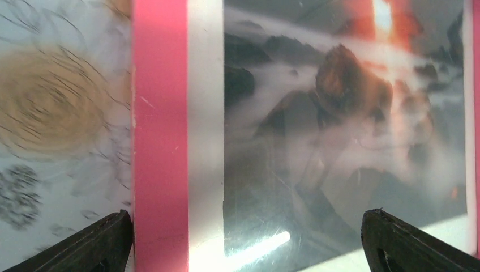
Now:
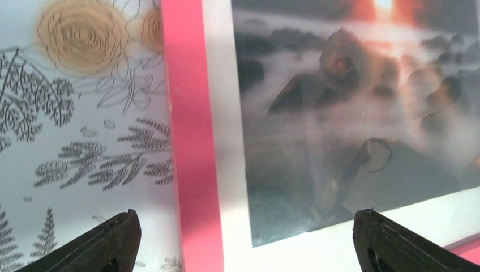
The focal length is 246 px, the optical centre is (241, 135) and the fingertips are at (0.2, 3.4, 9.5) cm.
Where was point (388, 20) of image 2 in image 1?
[385, 42]
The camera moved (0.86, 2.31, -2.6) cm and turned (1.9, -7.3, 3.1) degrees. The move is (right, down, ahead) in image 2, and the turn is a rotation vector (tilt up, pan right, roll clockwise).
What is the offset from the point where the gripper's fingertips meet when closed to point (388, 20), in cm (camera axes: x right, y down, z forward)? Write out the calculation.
Same point in image 1: (385, 42)
Lens distortion: small
With the camera's turn undone = (385, 42) rotated by (-1.9, 7.3, -3.1) degrees = (423, 35)
Shift in x = 423 - 388 = 35 px
Pixels from centre = 423 - 241 = 182 px
Depth = (focal length × move right - pixels from centre × move ahead) / shift = (246 × 0.86 - 182 × (-2.6)) / 35 = (211.56 - (-473.2)) / 35 = 684.76 / 35 = 19.6 cm
Right of the camera ≈ 11.9 cm
Down from the camera ≈ -9.3 cm
Offset = (right, down, depth) - fingertips = (11.9, -9.3, 19.6) - (0.2, 3.4, 9.5) = (11.7, -12.7, 10.1) cm
Is that point where the fingertips would close? no
